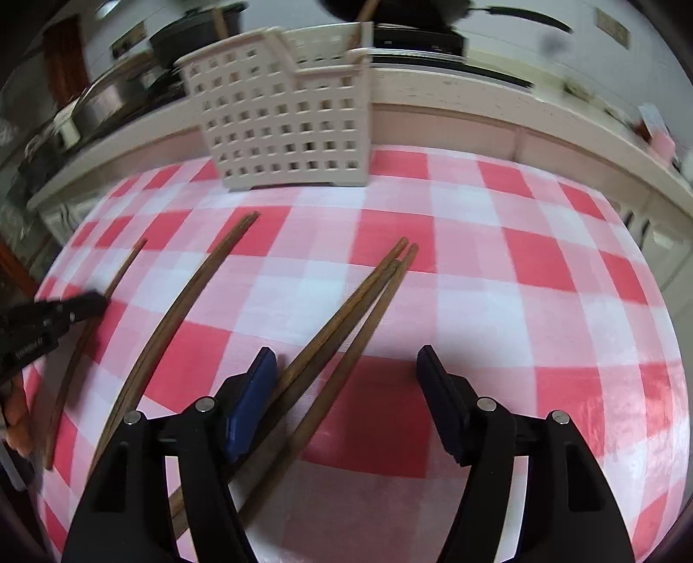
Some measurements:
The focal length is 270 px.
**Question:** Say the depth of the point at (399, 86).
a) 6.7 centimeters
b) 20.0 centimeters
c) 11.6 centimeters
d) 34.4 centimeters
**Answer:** b) 20.0 centimeters

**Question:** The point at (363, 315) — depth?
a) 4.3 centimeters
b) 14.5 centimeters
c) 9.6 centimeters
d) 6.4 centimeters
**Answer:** b) 14.5 centimeters

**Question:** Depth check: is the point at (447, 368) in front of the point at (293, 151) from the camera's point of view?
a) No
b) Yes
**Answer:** b) Yes

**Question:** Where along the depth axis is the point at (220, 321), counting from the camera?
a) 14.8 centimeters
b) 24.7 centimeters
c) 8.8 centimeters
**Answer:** a) 14.8 centimeters

